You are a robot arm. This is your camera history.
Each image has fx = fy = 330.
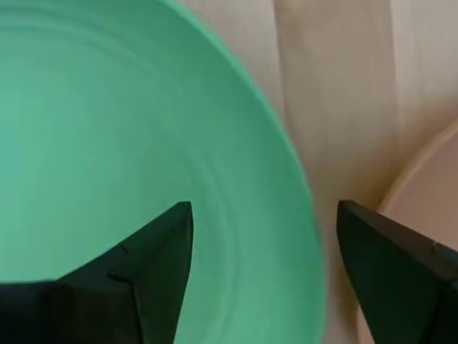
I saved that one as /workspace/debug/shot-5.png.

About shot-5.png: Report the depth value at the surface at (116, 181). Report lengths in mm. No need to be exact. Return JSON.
{"value_mm": 146}
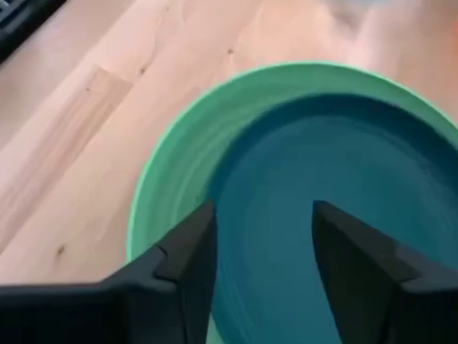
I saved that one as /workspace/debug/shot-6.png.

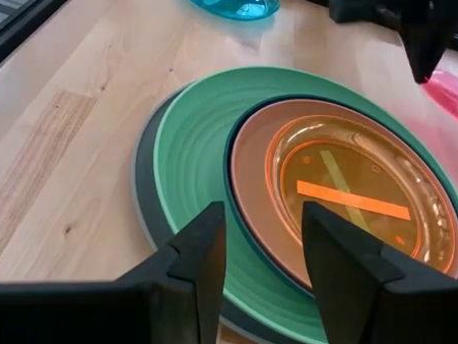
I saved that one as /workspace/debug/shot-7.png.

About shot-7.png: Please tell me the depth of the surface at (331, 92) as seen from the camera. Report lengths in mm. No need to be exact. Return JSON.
{"value_mm": 325}
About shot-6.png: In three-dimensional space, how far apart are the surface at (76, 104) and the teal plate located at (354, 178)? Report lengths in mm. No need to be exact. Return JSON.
{"value_mm": 209}
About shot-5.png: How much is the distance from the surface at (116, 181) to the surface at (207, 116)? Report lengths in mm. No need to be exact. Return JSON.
{"value_mm": 50}
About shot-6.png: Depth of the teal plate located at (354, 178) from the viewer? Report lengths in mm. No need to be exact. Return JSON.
{"value_mm": 224}
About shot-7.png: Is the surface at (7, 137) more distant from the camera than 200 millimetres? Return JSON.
{"value": true}
